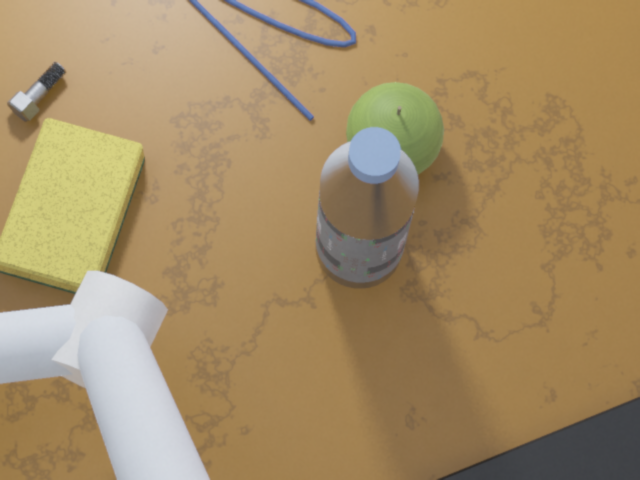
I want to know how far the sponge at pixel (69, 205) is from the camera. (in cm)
Around 101.5 cm.
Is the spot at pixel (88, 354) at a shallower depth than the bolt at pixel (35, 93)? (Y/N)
Y.
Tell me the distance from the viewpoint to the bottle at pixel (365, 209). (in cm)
Around 89.9 cm.
